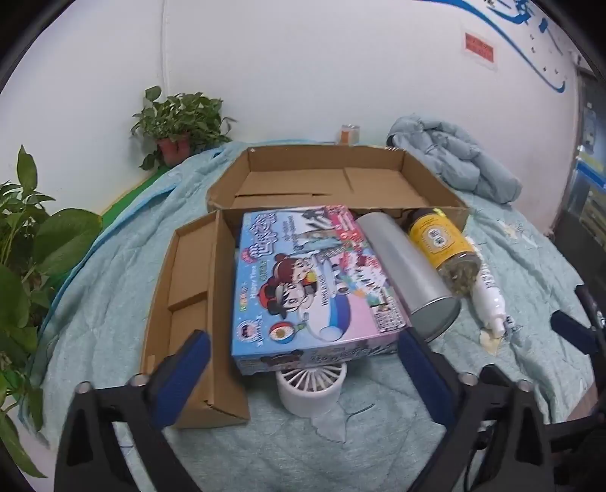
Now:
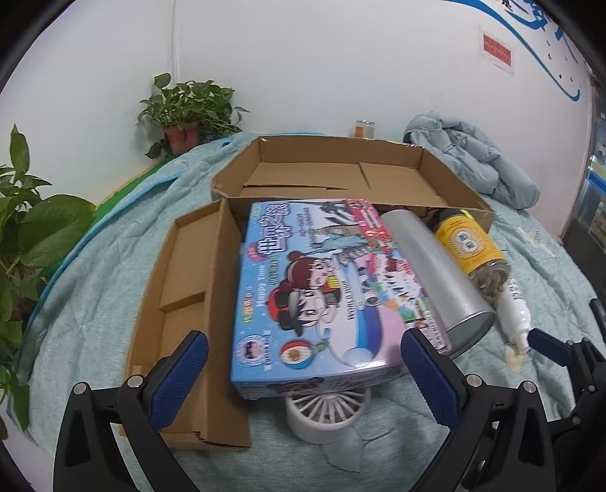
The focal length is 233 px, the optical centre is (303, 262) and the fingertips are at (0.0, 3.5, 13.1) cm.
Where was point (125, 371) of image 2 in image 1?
[140, 363]
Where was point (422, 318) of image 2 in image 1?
[386, 303]
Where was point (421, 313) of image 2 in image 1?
[384, 299]
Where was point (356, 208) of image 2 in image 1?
[334, 214]
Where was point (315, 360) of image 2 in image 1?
[296, 336]
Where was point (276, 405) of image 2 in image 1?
[269, 385]
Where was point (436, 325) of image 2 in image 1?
[398, 308]
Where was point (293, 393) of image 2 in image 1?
[281, 366]
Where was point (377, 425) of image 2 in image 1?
[358, 401]
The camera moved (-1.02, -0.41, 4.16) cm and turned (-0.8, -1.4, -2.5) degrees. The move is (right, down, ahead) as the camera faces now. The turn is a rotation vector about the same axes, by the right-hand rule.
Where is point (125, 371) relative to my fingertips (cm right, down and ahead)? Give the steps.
In image 1: (140, 363)
Lens distortion: too large to triangulate
Depth ~ 12.9 cm
Right of the camera ~ -14.1 cm
Down from the camera ~ 8.7 cm
From the fingertips = (right, down, depth) - fingertips = (-14.1, 8.7, 12.9) - (0.0, 3.5, 13.1) = (-14.1, 5.2, -0.2) cm
Would the fingertips close on that exact spot? no
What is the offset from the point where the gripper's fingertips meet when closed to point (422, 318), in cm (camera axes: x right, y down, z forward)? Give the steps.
In image 1: (386, 303)
Lens distortion: too large to triangulate
Depth ~ 15.0 cm
Right of the camera ~ 8.7 cm
Down from the camera ~ 4.1 cm
From the fingertips = (right, down, depth) - fingertips = (8.7, 4.1, 15.0) - (0.0, 3.5, 13.1) = (8.7, 0.6, 1.9) cm
Would the fingertips close on that exact spot? no
